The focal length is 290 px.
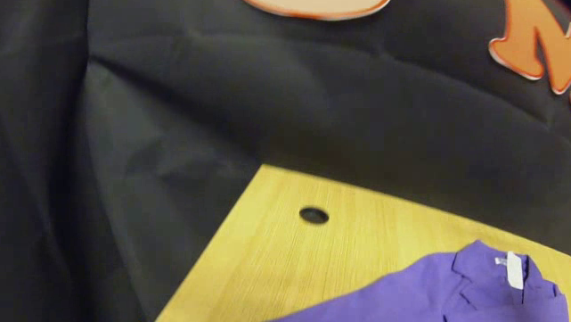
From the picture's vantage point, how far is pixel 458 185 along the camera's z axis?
58.2cm

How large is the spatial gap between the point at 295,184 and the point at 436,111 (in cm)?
36.0

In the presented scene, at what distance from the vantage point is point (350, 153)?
2.029 feet

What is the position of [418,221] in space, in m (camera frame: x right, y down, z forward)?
(0.295, 0.130, 0.564)

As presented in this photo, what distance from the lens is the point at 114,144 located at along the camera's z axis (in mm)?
622

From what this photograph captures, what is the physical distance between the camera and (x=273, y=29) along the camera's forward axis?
0.49 metres

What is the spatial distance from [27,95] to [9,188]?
0.21m

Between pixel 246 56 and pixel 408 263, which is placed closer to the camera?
pixel 408 263

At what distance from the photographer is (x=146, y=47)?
0.54 metres

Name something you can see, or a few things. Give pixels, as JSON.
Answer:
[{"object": "white tag", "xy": [515, 270]}]

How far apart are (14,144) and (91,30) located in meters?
0.36

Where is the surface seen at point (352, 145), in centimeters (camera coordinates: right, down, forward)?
(14.4, -4.1, 60.6)

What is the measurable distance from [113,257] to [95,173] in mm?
296

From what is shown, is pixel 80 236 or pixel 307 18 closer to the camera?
pixel 307 18

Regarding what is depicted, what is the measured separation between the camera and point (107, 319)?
1.970ft

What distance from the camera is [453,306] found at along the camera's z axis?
357 millimetres

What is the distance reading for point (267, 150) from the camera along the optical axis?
66.3cm
